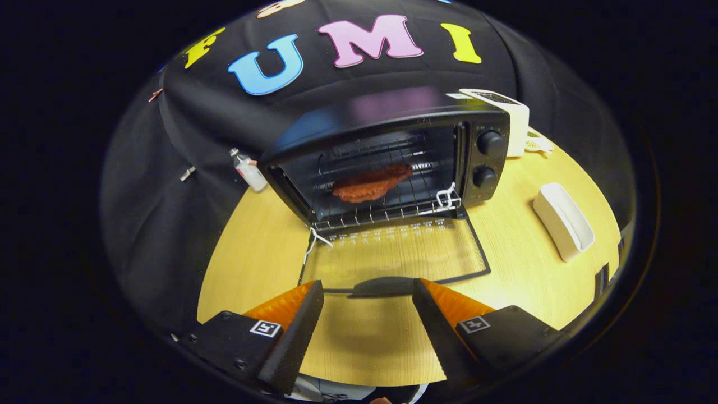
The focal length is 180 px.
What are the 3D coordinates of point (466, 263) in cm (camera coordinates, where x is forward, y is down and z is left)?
(21.9, 8.6, -14.2)

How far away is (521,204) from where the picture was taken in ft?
0.814

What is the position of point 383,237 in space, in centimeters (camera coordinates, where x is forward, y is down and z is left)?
(29.9, 5.2, -3.0)

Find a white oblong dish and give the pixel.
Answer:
(564, 220)

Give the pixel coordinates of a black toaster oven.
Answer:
(393,156)

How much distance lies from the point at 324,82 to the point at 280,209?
57.8 cm

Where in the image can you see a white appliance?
[519,129]

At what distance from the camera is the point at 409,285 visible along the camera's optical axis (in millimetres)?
225

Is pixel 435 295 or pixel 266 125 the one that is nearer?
pixel 435 295

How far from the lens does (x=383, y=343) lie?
17.3 centimetres

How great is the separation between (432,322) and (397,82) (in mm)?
813

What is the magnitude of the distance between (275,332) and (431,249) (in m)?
0.239

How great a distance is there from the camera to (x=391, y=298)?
0.732 feet

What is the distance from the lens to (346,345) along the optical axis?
0.595ft

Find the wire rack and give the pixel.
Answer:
(386, 210)

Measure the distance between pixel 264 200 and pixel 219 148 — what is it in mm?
519

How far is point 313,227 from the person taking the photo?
0.302 metres

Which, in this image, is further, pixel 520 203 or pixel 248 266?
pixel 248 266

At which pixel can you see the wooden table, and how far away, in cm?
(264, 252), 35.5 cm

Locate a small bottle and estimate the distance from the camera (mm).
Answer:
(249, 170), 494 mm

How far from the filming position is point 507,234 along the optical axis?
0.226m

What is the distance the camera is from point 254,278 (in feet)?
1.016
